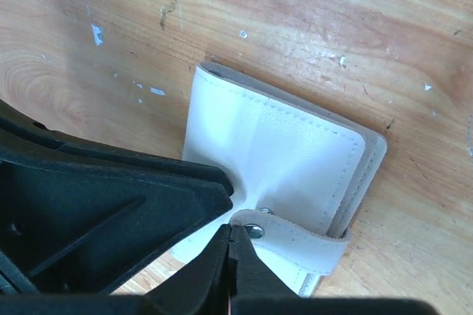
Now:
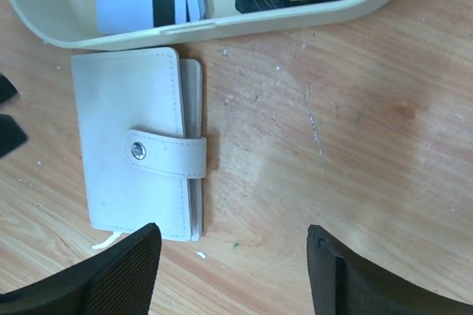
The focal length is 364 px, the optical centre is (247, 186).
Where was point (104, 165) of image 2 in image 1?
hidden
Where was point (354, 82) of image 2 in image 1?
out of view
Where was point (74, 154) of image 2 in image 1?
hidden
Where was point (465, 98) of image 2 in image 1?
out of view
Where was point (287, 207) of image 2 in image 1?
[420, 269]
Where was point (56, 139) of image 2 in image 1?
hidden
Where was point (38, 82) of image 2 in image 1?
[94, 91]
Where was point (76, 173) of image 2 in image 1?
hidden
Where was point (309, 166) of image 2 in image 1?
[461, 224]
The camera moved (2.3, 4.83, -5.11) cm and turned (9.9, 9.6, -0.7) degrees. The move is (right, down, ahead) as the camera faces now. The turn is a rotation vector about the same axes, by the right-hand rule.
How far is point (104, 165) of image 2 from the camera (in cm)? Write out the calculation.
Match in image 1: hidden, so can't triangulate
Depth by eye ≈ 21.6 cm
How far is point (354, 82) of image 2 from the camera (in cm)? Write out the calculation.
Match in image 1: out of view, so can't triangulate
Depth by eye ≈ 17.0 cm
